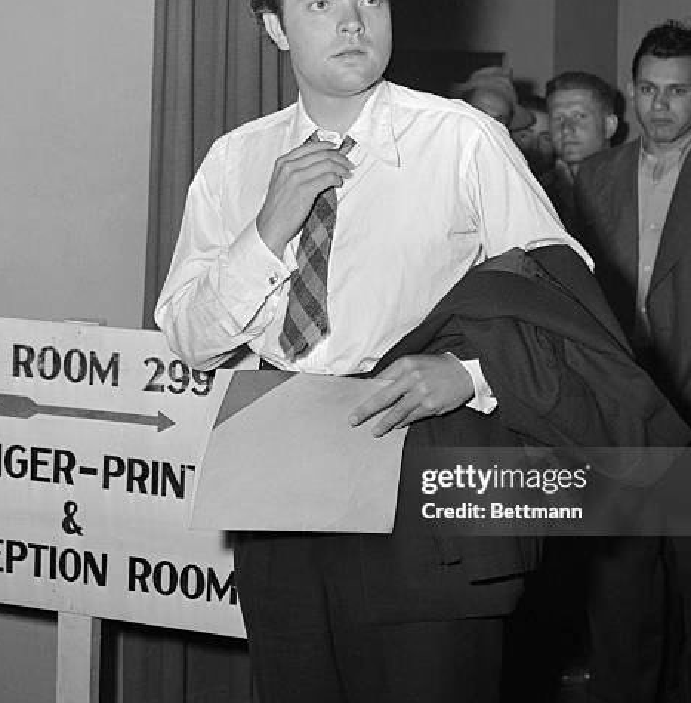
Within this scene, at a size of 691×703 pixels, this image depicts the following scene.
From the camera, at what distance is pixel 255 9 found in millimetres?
1379

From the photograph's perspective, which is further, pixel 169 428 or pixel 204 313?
pixel 169 428

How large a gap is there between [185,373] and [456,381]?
616 millimetres

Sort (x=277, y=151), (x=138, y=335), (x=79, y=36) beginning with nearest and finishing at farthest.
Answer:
(x=277, y=151), (x=138, y=335), (x=79, y=36)

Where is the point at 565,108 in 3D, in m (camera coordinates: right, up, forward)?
(0.48, 0.53, 2.80)

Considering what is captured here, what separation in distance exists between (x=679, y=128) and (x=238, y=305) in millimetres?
1372

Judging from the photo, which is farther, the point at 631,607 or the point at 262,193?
the point at 631,607

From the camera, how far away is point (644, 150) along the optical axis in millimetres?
2496

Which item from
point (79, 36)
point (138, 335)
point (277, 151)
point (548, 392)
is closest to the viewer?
point (548, 392)

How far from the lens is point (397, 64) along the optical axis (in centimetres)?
486

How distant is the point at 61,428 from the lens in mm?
1800

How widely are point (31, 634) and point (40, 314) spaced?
1.81 feet

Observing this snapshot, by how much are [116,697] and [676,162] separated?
55.7 inches

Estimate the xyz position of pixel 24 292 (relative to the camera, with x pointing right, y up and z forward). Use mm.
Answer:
(-527, 97, 2114)

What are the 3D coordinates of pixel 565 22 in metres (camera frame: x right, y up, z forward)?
(0.83, 1.24, 4.88)

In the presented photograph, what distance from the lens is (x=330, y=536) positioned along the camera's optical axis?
1304 mm

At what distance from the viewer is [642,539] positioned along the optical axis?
2363 mm

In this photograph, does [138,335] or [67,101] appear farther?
[67,101]

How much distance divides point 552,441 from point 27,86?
1190 millimetres

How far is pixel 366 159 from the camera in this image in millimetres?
1335

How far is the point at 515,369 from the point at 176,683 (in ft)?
3.99

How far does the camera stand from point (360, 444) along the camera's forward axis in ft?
4.15

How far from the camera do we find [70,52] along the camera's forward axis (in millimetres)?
2065
